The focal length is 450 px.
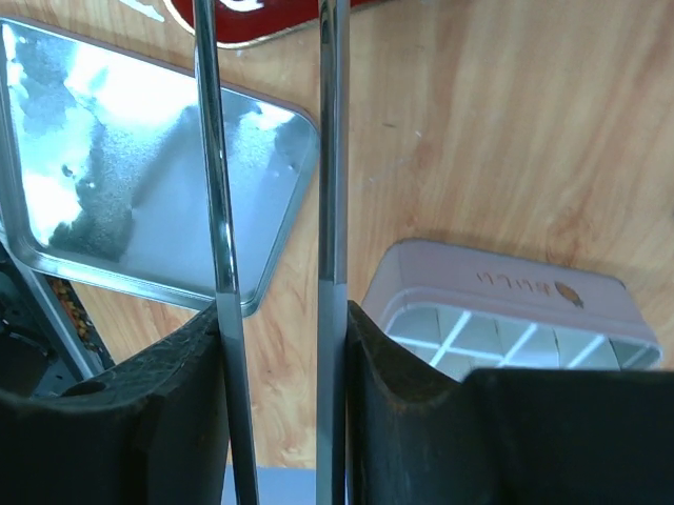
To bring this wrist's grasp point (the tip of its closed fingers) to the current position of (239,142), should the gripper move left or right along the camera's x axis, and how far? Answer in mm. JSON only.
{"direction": "left", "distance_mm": 41}

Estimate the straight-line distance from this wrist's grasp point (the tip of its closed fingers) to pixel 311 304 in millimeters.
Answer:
212

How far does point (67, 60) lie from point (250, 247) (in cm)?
15.5

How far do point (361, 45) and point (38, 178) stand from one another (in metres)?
0.220

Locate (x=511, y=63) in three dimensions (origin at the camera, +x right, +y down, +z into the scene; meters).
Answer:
(0.088, -0.095, 0.233)

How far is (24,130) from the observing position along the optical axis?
0.837 feet

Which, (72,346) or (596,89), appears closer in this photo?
(596,89)

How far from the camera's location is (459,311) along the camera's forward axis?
0.937ft

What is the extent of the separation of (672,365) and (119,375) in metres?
0.469

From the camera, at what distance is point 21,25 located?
0.703 feet

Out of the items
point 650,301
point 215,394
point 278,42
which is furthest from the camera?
point 650,301

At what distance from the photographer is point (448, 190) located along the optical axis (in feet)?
0.937

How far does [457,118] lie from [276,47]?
4.12 inches

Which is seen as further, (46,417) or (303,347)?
(303,347)

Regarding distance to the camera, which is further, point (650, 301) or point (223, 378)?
point (650, 301)

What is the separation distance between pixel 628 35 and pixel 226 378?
24.2 cm

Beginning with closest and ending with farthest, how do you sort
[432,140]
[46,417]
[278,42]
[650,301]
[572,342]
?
[46,417] → [278,42] → [432,140] → [572,342] → [650,301]

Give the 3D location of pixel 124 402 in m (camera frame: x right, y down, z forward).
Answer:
(-0.029, 0.021, 0.060)

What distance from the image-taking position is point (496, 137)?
26.1cm

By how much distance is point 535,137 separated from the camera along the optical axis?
0.855 feet

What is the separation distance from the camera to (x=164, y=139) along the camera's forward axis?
259mm

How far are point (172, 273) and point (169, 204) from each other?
0.067 metres

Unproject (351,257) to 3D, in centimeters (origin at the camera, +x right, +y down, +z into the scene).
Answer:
(1.0, 0.3, 32.4)

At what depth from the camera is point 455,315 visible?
0.290 m

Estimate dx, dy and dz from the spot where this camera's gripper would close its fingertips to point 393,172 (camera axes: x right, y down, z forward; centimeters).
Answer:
(5.0, -6.6, 12.7)

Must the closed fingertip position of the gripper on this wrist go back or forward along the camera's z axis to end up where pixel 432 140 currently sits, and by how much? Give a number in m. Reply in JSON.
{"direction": "forward", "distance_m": 0.113}

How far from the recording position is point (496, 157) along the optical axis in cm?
26.9
